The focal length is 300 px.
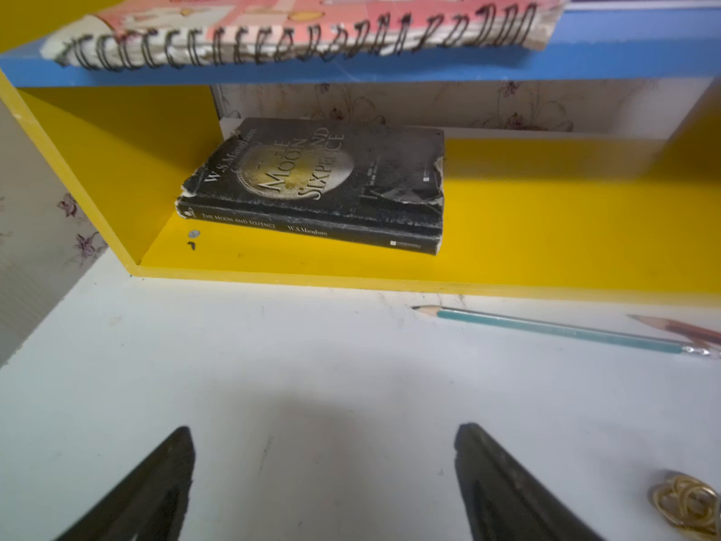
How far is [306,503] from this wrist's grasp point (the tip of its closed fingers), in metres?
0.076

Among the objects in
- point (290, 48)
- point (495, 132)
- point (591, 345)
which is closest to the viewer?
point (290, 48)

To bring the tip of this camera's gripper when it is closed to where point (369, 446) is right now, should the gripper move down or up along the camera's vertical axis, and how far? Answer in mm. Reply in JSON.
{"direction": "down", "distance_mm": 37}

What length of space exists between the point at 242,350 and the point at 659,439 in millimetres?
231

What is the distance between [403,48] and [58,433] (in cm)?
24.8

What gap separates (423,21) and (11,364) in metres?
0.296

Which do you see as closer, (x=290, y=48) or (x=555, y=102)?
(x=290, y=48)

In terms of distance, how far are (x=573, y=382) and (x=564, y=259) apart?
0.086 metres

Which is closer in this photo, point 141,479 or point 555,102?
point 141,479

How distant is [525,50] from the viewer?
120 millimetres

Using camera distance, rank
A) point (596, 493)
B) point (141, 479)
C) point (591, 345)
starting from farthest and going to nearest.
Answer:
point (591, 345)
point (596, 493)
point (141, 479)

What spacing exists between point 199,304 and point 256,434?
100 millimetres

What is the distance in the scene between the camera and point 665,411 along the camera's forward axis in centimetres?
18.3

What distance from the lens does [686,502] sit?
0.499 ft

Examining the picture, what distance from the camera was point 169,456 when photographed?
7.6 cm

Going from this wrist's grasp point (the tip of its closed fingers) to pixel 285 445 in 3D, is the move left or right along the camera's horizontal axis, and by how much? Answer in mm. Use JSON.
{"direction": "left", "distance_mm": 30}

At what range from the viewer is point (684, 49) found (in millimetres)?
125

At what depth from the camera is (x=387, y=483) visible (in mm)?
152

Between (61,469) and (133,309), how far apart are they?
9.6 cm

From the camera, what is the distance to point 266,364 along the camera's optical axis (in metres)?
0.186

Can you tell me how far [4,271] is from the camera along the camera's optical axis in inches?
8.39

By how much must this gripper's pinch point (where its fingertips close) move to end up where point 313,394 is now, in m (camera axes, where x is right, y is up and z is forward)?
(-0.018, -0.018, 0.081)

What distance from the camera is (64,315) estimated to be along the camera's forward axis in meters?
0.200

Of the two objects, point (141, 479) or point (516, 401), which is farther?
point (516, 401)

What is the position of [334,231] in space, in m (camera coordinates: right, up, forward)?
(-0.021, 0.028, 0.233)

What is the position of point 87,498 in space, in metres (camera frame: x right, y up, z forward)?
(-0.136, -0.106, 0.138)

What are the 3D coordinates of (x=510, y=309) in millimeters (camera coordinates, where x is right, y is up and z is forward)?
(100, -24, 220)
